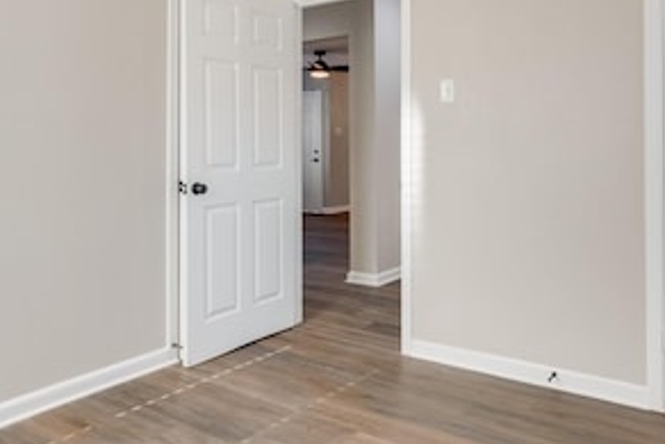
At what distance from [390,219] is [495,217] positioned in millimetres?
2112

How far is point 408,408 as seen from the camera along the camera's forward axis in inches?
105

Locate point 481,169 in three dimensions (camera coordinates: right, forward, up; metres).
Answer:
(0.74, 2.92, 0.27)

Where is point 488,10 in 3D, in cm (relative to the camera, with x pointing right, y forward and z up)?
(77, 280, 104)

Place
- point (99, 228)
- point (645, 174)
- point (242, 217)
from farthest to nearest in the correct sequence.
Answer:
point (242, 217) > point (99, 228) > point (645, 174)

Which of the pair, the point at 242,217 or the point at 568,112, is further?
the point at 242,217

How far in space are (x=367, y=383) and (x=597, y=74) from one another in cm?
175

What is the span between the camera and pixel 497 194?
2.89m

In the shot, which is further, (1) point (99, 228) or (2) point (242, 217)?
(2) point (242, 217)

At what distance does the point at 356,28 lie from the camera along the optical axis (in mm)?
4882

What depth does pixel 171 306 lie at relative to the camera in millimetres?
3205

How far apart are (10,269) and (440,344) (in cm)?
201

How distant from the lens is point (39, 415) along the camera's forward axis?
270cm

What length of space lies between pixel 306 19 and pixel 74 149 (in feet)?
11.2

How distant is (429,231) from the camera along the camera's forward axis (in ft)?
10.3

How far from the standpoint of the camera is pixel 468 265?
119 inches

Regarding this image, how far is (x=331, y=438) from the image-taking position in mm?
2433

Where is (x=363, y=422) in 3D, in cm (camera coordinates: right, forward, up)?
(13, 256, -78)

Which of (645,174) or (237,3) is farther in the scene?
(237,3)

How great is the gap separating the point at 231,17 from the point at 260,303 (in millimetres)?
1619

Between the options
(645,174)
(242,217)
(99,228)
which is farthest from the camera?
(242,217)

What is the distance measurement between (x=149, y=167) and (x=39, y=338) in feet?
2.90

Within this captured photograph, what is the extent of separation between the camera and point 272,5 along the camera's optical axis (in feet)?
11.2
